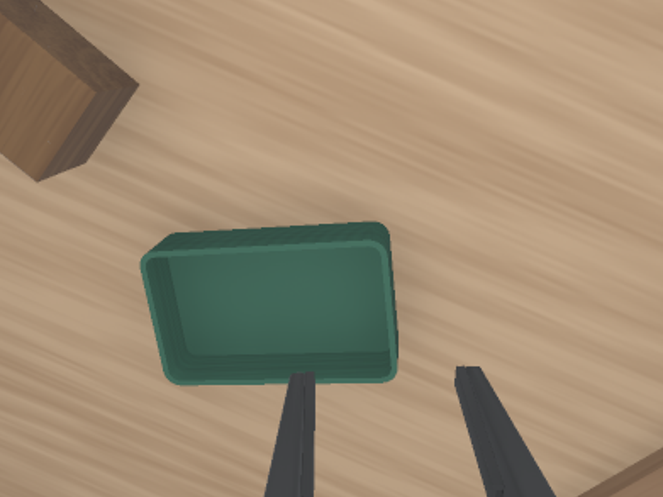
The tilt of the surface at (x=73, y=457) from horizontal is 0 degrees.
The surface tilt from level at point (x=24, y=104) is 0 degrees.
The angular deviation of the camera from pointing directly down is 24 degrees.
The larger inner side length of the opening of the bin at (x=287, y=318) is 6.3cm.
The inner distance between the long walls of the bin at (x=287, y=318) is 3.8cm.
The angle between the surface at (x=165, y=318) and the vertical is 2 degrees.
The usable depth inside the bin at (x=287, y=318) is 1.3cm.
